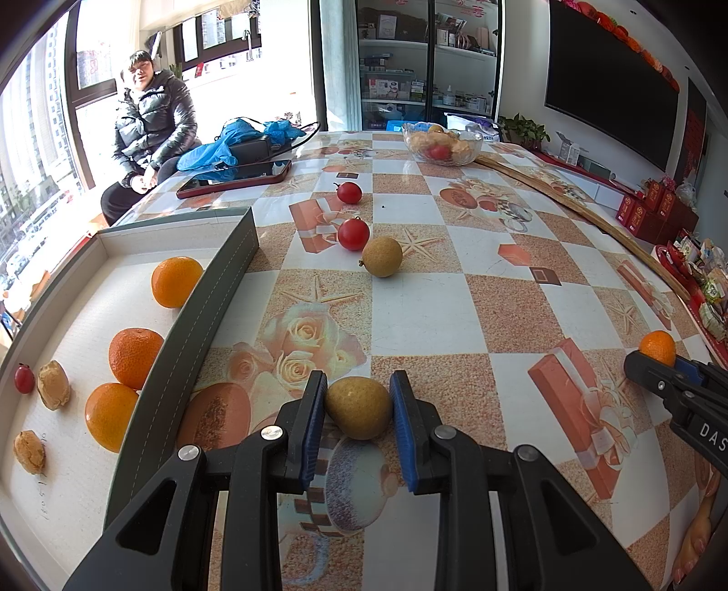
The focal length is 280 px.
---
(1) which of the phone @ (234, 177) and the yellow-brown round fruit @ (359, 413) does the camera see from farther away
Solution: the phone
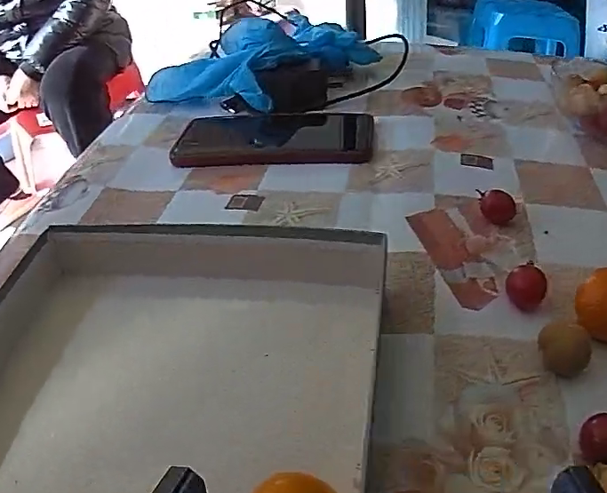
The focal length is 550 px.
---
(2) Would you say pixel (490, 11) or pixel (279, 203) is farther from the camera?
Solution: pixel (490, 11)
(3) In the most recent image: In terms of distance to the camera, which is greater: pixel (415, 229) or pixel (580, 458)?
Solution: pixel (415, 229)
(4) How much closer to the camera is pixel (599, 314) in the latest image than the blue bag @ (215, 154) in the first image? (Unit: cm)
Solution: 11.4 cm
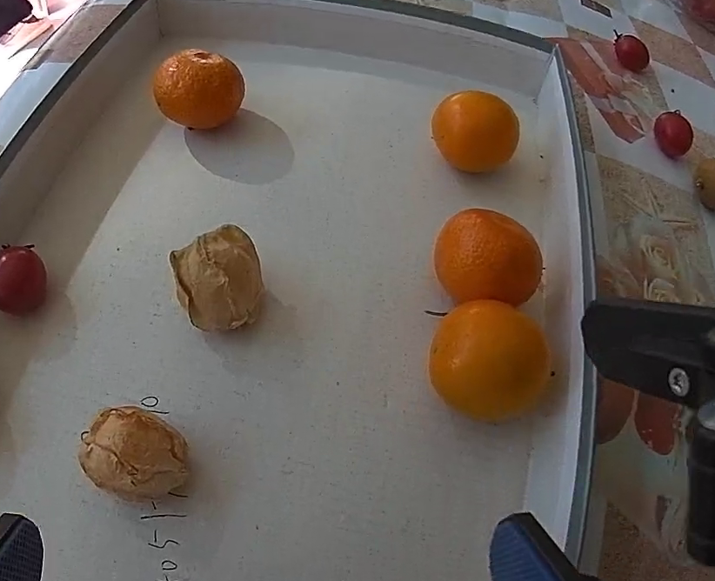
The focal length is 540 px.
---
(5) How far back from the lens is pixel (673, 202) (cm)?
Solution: 22.7 cm
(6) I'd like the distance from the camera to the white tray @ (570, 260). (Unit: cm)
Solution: 17.1 cm
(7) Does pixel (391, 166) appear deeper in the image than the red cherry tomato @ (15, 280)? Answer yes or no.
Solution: yes
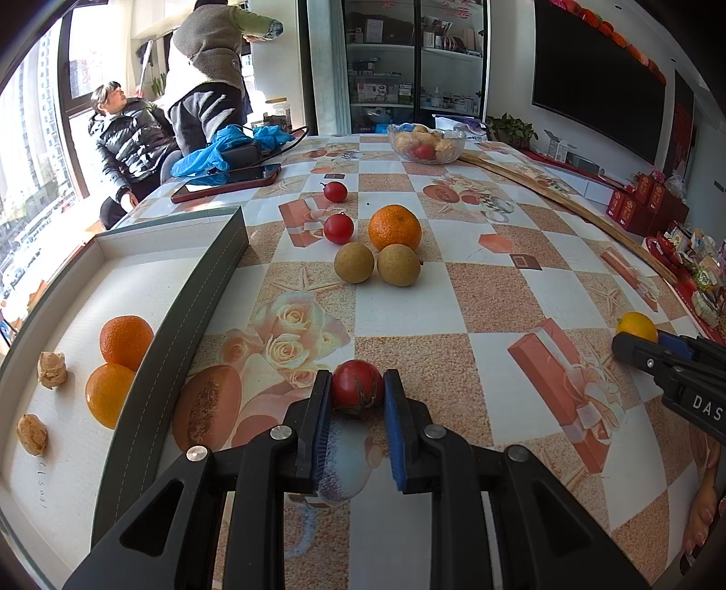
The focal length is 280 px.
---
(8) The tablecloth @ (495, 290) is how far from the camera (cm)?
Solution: 17.2 cm
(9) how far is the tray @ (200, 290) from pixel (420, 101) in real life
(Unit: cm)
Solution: 187.1 cm
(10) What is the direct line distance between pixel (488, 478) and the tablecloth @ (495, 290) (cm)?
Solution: 13.8 cm
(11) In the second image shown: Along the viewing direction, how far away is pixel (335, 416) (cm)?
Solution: 22.8 cm
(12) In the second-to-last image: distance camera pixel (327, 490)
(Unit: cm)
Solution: 14.3 cm
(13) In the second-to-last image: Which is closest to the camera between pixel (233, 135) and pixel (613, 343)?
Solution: pixel (613, 343)
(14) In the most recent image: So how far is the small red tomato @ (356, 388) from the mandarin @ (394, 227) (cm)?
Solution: 11.3 cm
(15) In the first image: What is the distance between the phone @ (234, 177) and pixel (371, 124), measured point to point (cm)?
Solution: 159.9 cm
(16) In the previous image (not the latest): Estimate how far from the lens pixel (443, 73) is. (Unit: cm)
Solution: 25.1 cm
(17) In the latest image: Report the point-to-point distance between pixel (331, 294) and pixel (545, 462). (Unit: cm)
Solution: 15.2 cm
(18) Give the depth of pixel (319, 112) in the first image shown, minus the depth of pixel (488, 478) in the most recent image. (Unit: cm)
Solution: 112.6 cm
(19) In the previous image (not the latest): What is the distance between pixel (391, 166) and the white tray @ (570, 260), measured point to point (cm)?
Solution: 8.0 cm
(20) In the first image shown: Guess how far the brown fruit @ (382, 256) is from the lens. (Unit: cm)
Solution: 16.4 cm
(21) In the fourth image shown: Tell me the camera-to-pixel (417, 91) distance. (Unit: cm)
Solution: 131.7 cm
